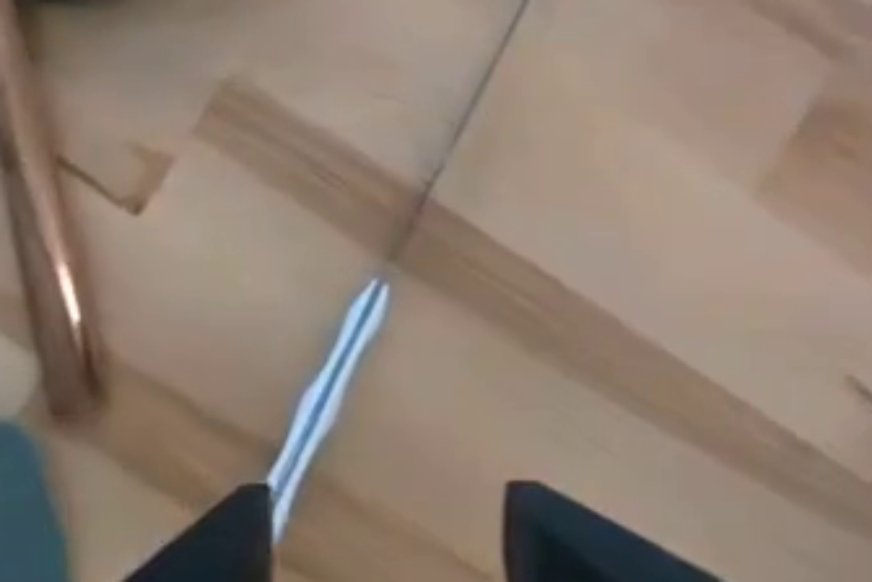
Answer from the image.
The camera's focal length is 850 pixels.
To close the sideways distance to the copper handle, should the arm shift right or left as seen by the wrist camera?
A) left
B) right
A

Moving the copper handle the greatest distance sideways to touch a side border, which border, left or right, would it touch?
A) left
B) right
B

